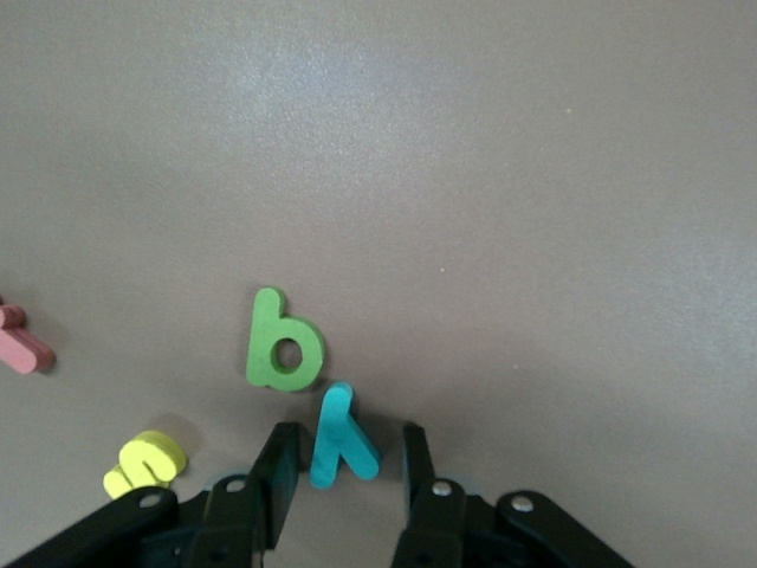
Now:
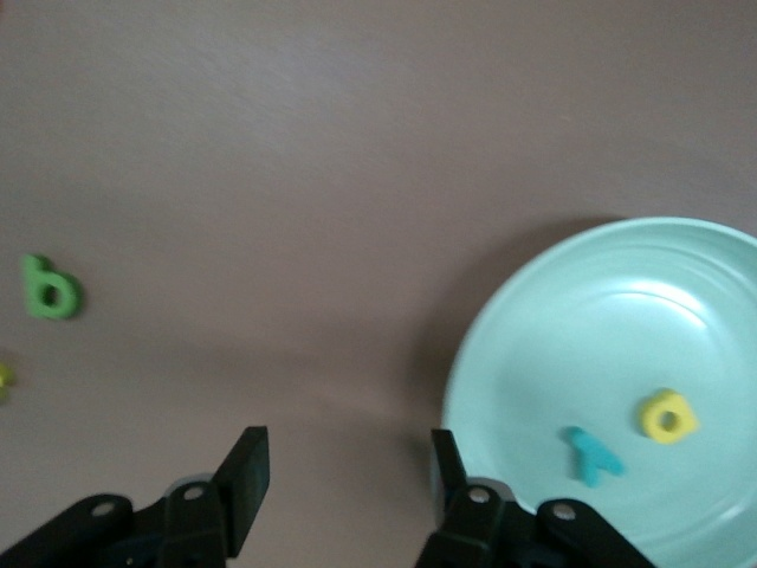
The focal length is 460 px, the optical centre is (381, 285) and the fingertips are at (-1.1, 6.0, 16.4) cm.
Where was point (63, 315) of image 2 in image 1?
[297, 386]
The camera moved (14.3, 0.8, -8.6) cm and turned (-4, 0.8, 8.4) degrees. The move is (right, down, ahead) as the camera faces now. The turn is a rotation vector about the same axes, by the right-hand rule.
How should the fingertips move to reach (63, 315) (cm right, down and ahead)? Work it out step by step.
Same point in image 1: (297, 386)
Lens distortion: small
With the camera's turn undone = (297, 386) rotated by (4, -0.8, -8.4) degrees = (305, 365)
Disparity in x = 305 − 63 = 242 px
Pixels from centre = 305 − 381 = -76 px
Depth = (focal length × move right − pixels from centre × move ahead) / disparity = (460 × 14.3 − (-76) × (-8.6)) / 242 = (6578 − 653.6) / 242 = 5924.4 / 242 = 24.5 cm
Right of the camera ≈ -17.2 cm
Down from the camera ≈ 1.6 cm
From the fingertips = (right, down, depth) − fingertips = (-17.2, 1.6, 24.5) − (-1.1, 6.0, 16.4) = (-16.1, -4.4, 8.1) cm
Would closing now pinch that exact spot? no
